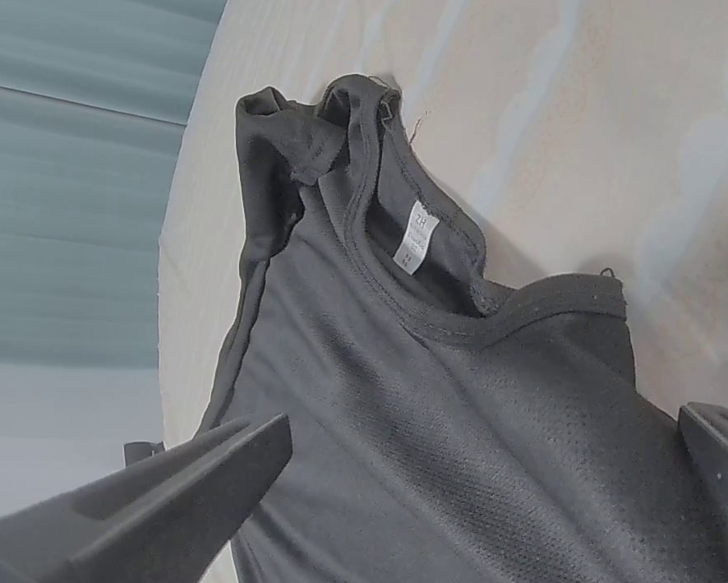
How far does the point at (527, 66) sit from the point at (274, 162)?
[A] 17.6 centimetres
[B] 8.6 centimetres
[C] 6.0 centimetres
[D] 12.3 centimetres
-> A
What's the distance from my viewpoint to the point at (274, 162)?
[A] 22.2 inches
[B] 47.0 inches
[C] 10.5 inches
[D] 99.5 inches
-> C
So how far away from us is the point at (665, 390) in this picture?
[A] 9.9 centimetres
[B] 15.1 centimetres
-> A
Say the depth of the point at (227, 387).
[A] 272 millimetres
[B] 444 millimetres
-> B
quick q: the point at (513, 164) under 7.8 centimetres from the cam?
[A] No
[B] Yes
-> A
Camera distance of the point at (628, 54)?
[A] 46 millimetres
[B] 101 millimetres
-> B
